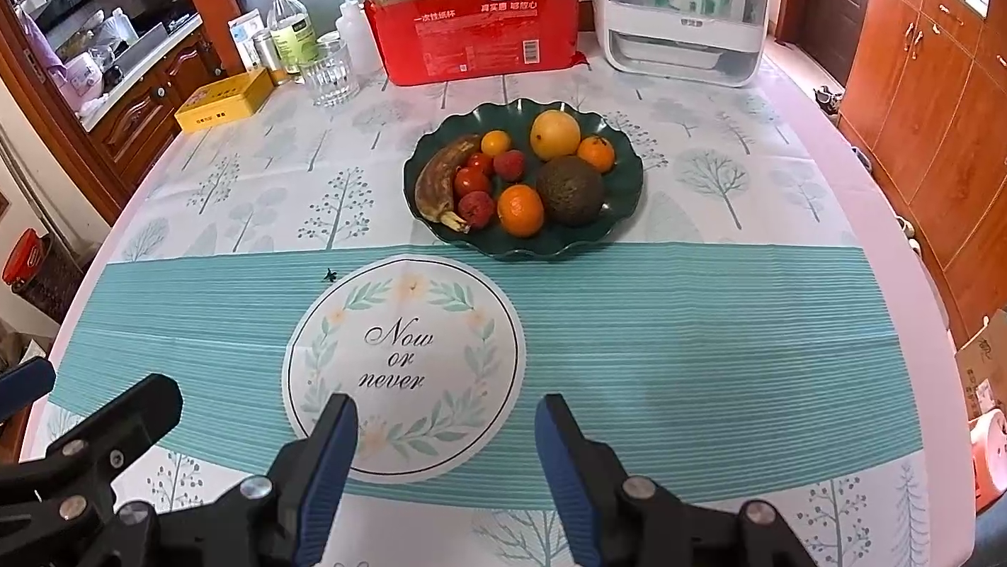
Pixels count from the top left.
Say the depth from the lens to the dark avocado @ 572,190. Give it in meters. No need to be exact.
0.34 m.
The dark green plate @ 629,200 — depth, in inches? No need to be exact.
14 in.
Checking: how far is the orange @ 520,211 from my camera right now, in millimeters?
357 mm.
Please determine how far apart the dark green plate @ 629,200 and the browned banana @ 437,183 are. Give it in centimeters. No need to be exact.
18 cm.
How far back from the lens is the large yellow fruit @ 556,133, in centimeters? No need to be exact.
40 cm.
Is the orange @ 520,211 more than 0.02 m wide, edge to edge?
Yes.
